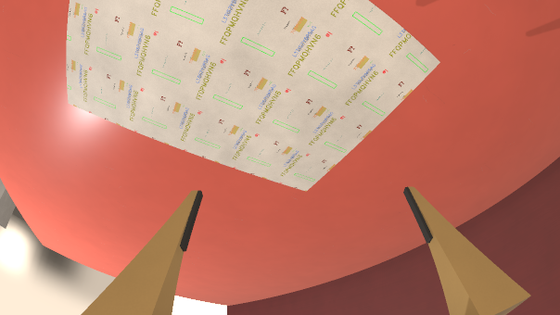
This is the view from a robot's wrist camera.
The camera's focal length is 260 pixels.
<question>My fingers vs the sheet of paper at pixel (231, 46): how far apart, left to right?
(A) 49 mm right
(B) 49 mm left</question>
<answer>B</answer>
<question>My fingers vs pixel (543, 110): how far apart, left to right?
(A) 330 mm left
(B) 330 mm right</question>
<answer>B</answer>
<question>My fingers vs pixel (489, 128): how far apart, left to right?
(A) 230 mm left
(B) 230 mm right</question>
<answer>B</answer>
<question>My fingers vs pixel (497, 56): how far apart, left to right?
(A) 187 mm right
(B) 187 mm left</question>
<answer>A</answer>
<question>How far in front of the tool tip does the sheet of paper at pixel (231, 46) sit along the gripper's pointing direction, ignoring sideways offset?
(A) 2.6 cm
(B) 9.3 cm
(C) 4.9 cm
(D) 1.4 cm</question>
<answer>B</answer>
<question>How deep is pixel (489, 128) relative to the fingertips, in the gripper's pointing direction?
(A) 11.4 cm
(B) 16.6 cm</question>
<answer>A</answer>
